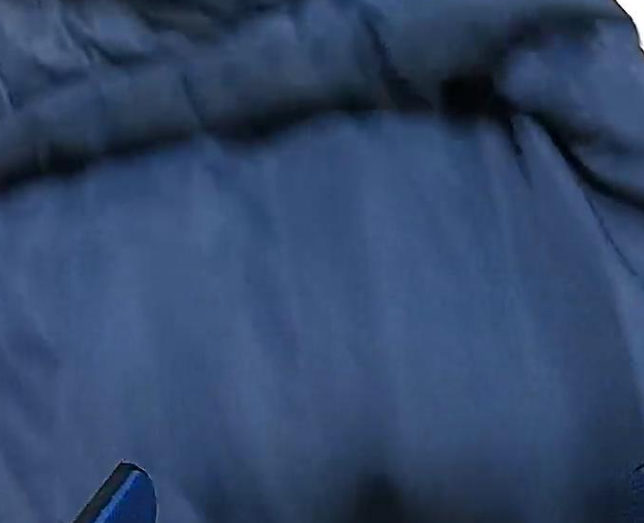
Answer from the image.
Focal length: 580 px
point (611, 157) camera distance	6.2 inches
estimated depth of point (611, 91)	6.2 inches
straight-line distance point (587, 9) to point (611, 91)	1.1 inches
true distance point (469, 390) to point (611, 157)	3.2 inches
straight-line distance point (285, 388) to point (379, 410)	1.1 inches
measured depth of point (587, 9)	6.2 inches
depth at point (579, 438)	5.7 inches
